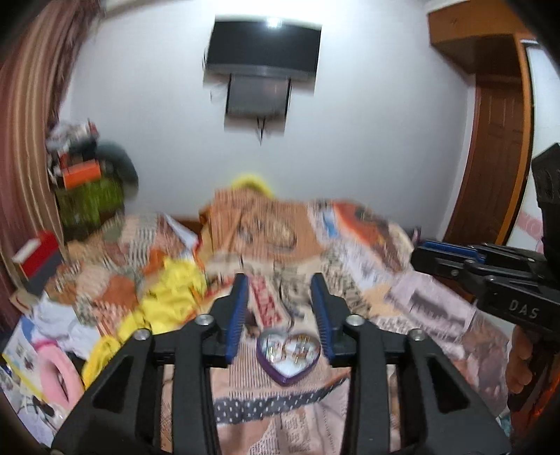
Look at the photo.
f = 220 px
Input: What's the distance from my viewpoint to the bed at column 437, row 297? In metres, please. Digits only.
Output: 0.43
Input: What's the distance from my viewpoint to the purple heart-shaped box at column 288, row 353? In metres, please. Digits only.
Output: 0.29
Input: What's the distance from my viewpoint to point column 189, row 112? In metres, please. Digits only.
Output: 1.24
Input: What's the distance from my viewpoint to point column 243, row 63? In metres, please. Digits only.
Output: 1.08
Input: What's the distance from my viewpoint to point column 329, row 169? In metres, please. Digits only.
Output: 1.55
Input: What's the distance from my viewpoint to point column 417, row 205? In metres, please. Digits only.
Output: 1.79
